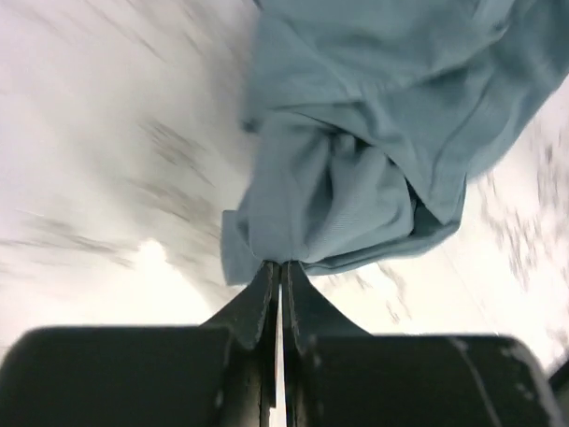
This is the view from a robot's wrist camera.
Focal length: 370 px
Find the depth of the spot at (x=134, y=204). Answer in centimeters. 28.6 cm
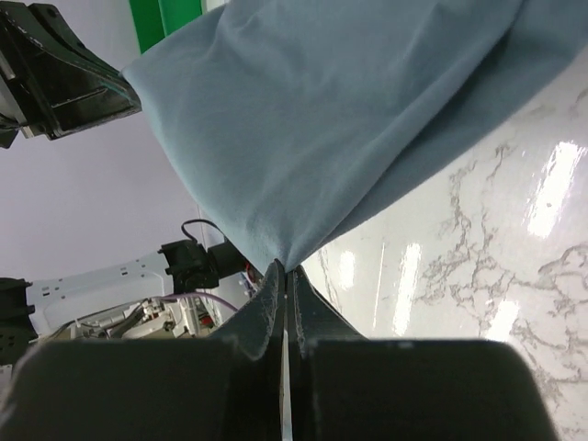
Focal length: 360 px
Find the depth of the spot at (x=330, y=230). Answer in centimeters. 14.4 cm
